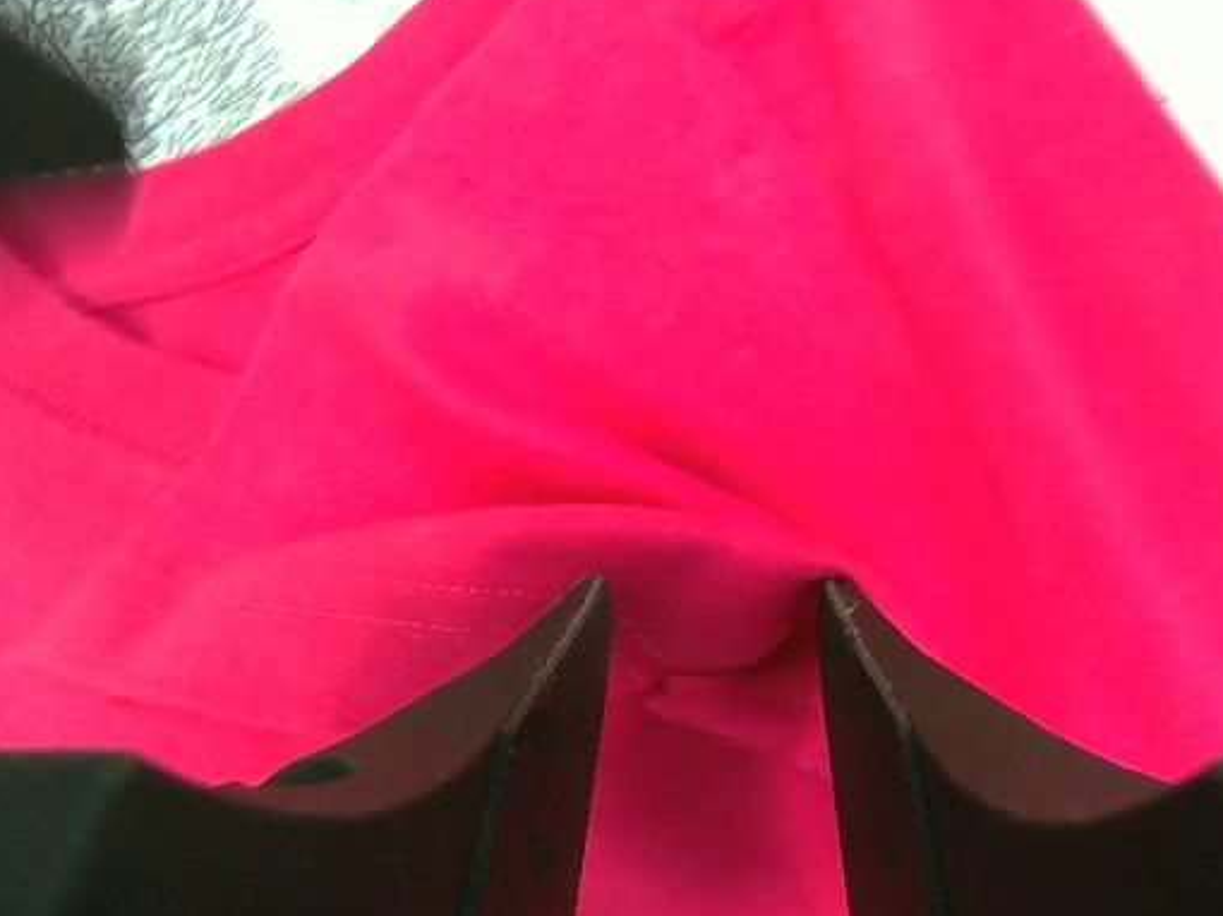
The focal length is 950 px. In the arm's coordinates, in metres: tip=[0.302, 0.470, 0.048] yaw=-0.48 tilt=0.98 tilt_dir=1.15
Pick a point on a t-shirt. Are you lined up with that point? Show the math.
T-shirt: at (742, 202)
Where the gripper would land, going straight down: (718, 595)
Offset right in the picture ≈ 0.004 m
Offset up in the picture ≈ 0.072 m
Picture right, in the arm's axes = (cos(yaw), sin(yaw)) = (cos(-0.48), sin(-0.48)) = (0.887, -0.462)
Picture up, in the arm's axes = (-sin(yaw), cos(yaw)) = (0.462, 0.887)
Move = offset right × picture right + offset up × picture up = 0.004 × (0.887, -0.462) + 0.072 × (0.462, 0.887) = (0.037, 0.062) m
New position = tip + move = (0.302, 0.470) + (0.037, 0.062) = (0.339, 0.532) m
Distance to move = √(0.037² + 0.062²) = 0.072 m
Lined up (within 0.02 m)? 0.072 ≥ 0.02, so no
